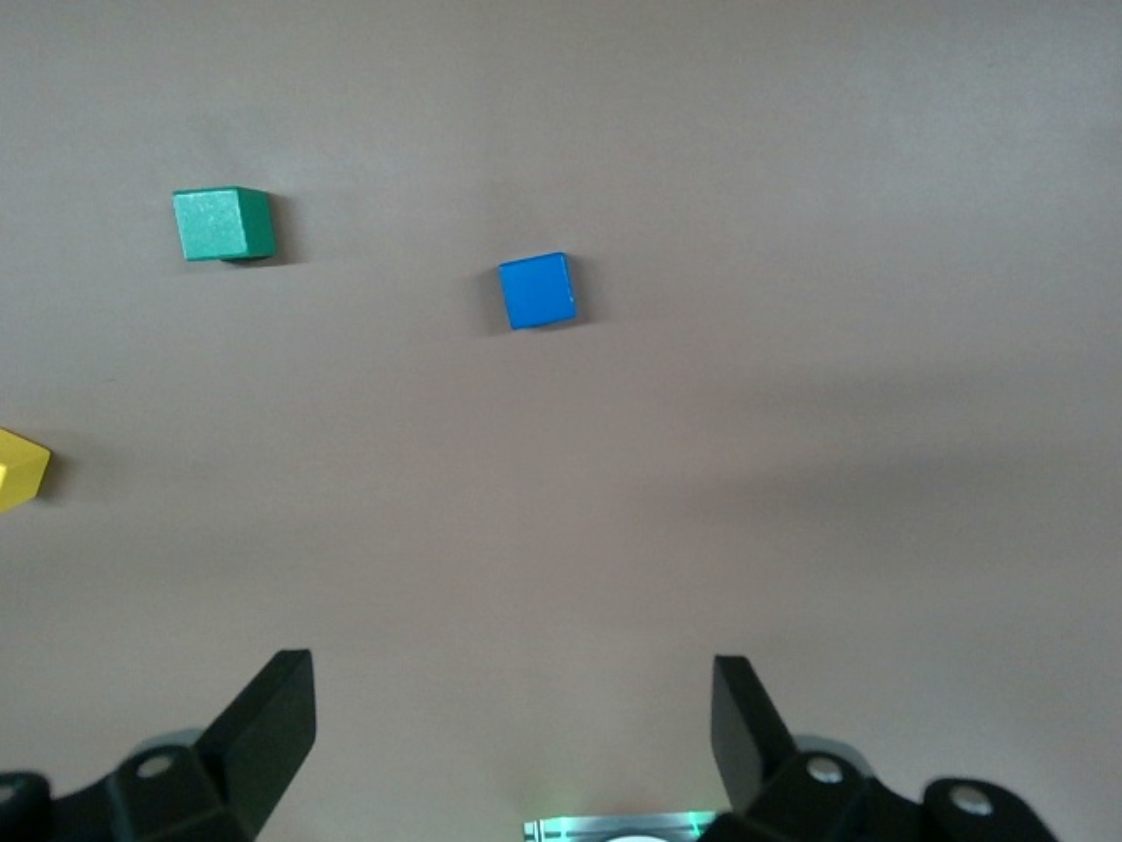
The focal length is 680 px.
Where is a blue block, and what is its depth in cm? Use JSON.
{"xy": [535, 281], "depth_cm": 48.9}
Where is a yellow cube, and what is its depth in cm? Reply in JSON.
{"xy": [21, 456], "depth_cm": 56.2}
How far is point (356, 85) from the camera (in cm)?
52.0
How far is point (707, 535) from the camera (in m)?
0.613
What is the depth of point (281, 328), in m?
0.567
